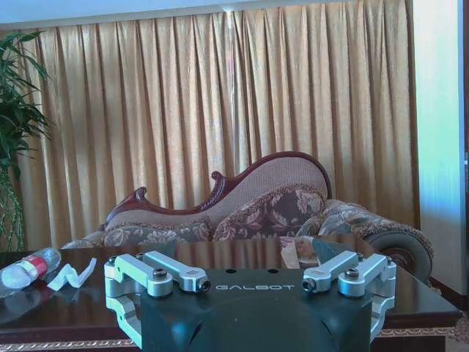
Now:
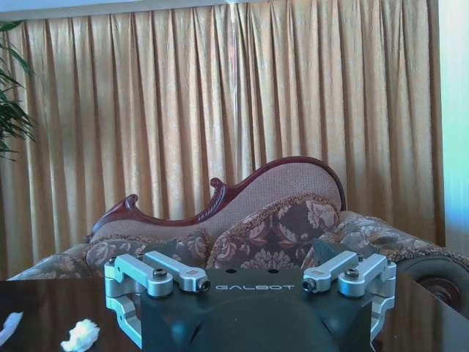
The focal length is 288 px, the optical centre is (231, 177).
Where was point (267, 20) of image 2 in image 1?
[261, 26]
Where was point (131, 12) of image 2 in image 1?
[136, 20]
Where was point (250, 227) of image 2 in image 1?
[247, 214]
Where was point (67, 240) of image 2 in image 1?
[82, 230]
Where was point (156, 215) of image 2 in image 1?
[163, 206]
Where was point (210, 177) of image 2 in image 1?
[211, 171]
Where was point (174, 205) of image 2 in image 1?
[177, 197]
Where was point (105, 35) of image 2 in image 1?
[112, 41]
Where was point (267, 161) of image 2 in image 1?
[262, 156]
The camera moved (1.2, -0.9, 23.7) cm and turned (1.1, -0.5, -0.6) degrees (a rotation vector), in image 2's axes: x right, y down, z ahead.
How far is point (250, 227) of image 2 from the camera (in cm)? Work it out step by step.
In image 1: (247, 214)
Lens distortion: small
Without the rotation = (247, 214) rotated by (-1.1, 0.5, 0.6) degrees = (249, 220)
Disparity in y = 220 − 227 = -7 px, too small to triangulate
Depth by eye ≈ 158.4 cm
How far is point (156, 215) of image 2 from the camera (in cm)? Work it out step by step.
In image 1: (163, 206)
Lens distortion: small
Without the rotation = (163, 206) rotated by (-1.1, 0.5, 0.6) degrees = (165, 211)
Disparity in x = 165 − 156 = 9 px, too small to triangulate
Depth by eye ≈ 238.1 cm
